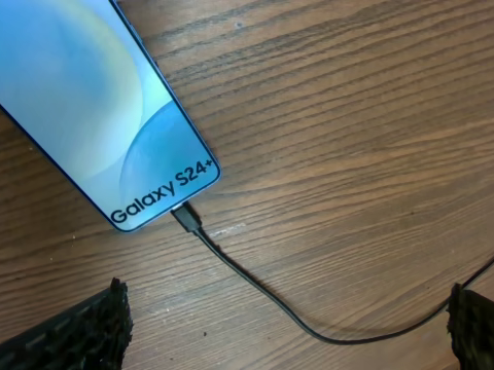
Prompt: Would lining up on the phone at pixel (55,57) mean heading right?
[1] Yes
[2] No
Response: 2

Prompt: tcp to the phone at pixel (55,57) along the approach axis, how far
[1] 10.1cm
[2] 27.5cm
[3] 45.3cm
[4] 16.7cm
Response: 1

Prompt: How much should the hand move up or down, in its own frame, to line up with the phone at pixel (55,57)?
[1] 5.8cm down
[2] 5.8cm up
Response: 2

